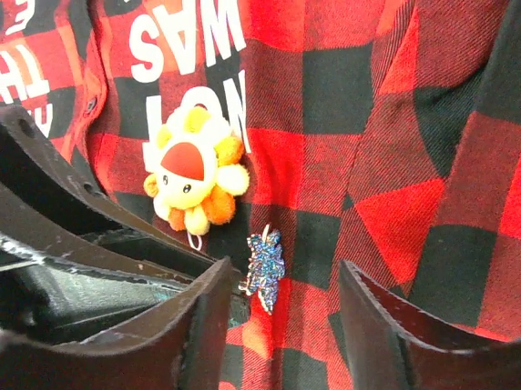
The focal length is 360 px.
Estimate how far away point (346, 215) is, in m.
0.16
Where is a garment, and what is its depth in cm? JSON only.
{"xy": [412, 127], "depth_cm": 13.9}
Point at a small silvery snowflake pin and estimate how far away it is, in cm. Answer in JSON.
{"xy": [266, 263], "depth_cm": 17.4}
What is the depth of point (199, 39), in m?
0.19
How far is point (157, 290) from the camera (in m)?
0.14
